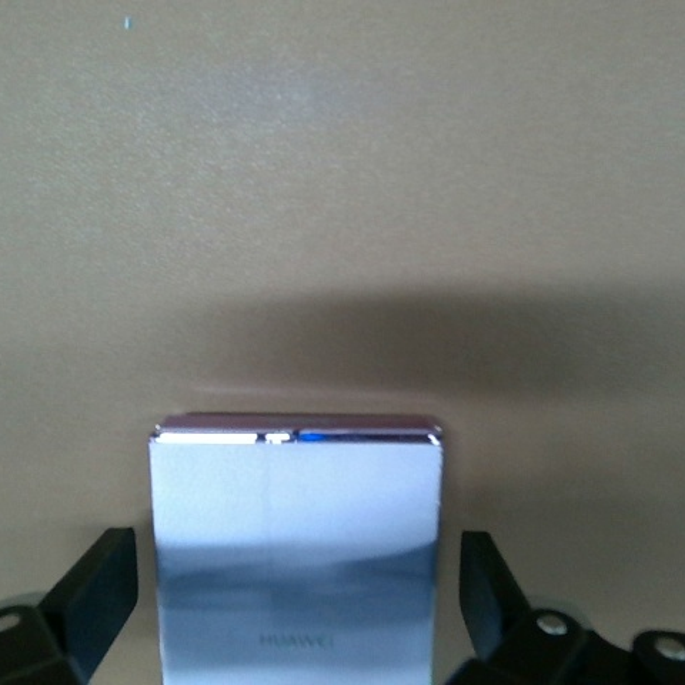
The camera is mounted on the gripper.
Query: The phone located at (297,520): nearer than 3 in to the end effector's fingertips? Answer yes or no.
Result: Yes
